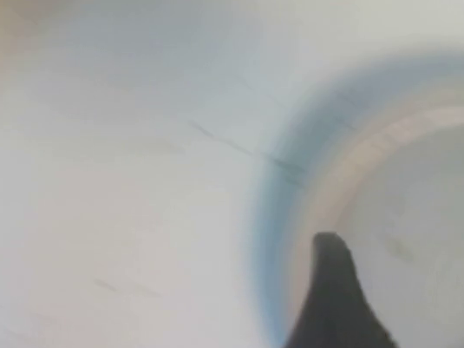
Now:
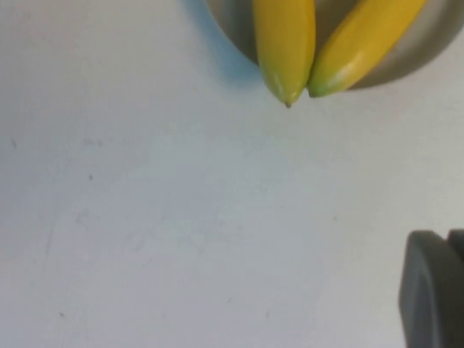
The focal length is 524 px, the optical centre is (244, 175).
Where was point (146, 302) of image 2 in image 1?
out of view
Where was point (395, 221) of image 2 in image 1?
out of view
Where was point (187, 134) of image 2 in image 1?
out of view
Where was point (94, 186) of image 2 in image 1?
out of view
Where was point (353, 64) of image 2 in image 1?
out of view
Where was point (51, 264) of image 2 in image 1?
out of view
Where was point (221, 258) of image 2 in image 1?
out of view
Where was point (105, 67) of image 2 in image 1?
out of view
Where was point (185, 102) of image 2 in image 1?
out of view
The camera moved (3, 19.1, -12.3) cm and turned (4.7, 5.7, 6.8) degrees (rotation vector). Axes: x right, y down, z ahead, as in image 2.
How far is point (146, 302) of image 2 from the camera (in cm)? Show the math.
In image 1: out of view, so can't triangulate
Depth by eye ≈ 35.5 cm
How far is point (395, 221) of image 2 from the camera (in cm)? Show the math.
In image 1: out of view, so can't triangulate
Depth by eye ≈ 36.1 cm
